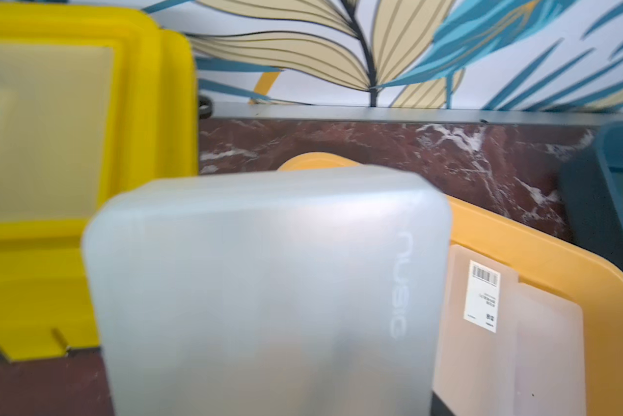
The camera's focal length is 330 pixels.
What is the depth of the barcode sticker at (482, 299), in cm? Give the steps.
Physical span ≈ 5.3 cm
Opposite edges: (479, 326), (486, 267)
Span in the image = √((486 - 479)² + (326 - 267)²) = 59 px
Depth = focal length × physical span / span in the image = 330 × 5.3 / 59 = 29.6 cm
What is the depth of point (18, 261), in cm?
13.4
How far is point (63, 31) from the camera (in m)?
0.179
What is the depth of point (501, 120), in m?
0.463
